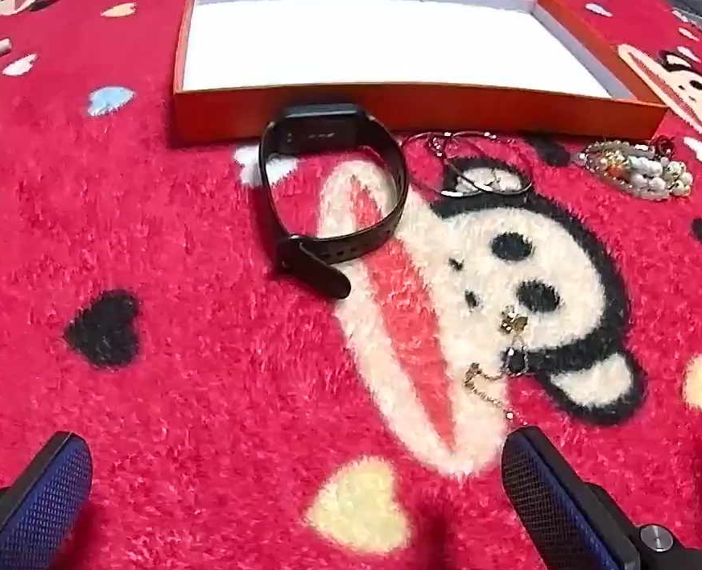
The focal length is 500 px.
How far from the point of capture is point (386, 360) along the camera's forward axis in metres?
0.172

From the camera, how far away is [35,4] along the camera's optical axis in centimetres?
37.1

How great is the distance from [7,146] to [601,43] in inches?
16.39

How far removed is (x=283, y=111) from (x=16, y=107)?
0.630 ft

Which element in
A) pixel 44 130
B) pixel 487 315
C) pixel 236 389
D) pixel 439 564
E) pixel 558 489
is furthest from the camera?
pixel 44 130

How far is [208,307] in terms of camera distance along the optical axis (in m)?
0.178

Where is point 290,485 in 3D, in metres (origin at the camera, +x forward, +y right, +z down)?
(0.143, -0.018, 0.062)

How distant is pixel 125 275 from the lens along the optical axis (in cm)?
18.3

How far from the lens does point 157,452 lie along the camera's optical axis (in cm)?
14.4

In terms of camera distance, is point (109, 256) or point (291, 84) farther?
point (291, 84)

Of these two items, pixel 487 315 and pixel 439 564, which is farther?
pixel 487 315

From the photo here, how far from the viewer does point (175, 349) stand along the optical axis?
167 mm

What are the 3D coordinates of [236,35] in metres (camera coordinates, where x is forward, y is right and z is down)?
(0.305, -0.076, -0.174)

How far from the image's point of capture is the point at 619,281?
206 mm

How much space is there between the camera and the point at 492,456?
0.507 feet

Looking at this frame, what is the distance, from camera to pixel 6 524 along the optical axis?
65 millimetres

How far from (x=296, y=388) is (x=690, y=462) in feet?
0.526

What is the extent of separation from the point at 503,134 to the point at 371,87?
0.284 ft

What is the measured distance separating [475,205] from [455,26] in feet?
0.669

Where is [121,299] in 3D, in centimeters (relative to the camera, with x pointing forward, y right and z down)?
(17.6, -8.8, 0.6)

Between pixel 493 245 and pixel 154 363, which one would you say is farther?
pixel 493 245

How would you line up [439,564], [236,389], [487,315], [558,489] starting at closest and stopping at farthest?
[558,489] → [439,564] → [236,389] → [487,315]

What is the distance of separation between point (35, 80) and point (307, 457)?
0.313m
